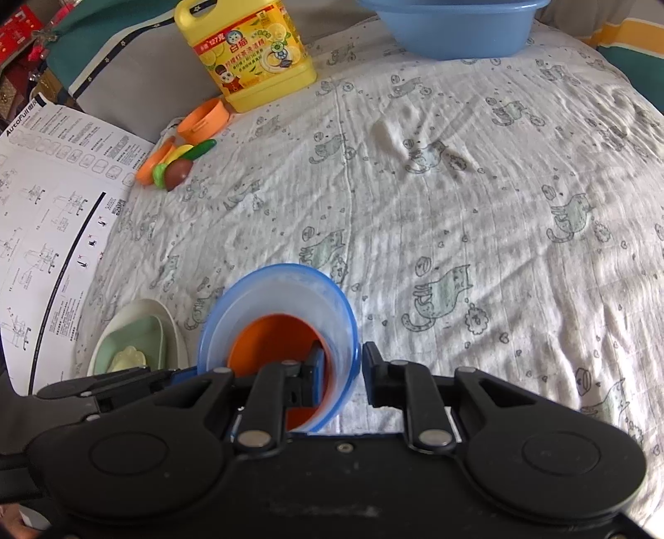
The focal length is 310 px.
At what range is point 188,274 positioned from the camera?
28.2 centimetres

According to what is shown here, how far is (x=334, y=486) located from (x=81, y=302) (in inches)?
22.68

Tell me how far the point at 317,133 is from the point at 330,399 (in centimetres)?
28.4

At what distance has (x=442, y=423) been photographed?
61 mm

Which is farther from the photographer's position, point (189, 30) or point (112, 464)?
point (189, 30)

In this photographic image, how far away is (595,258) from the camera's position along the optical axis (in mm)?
150

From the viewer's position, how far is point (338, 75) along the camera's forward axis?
37.2cm

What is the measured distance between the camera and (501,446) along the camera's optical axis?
0.049m

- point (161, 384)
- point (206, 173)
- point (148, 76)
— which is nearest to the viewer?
point (161, 384)

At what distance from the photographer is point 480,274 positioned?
7.05 inches

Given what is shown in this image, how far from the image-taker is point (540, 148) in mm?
207

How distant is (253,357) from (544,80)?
39.6cm

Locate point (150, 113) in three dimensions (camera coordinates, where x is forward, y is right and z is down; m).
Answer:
(0.559, -0.462, -0.384)

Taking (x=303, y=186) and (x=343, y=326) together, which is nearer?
(x=343, y=326)

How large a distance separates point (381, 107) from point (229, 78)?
24.9cm

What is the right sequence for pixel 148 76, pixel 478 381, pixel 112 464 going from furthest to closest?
pixel 148 76
pixel 478 381
pixel 112 464

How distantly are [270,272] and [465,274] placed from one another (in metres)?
0.116

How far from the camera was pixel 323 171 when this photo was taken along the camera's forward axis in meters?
0.282

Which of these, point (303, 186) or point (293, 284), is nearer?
point (293, 284)

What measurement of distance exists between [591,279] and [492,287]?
69 mm

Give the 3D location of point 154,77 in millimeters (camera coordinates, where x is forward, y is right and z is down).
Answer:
(478, -415, -432)

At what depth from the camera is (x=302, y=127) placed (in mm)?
334

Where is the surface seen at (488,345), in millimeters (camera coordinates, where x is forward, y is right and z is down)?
(158, 82, 41)
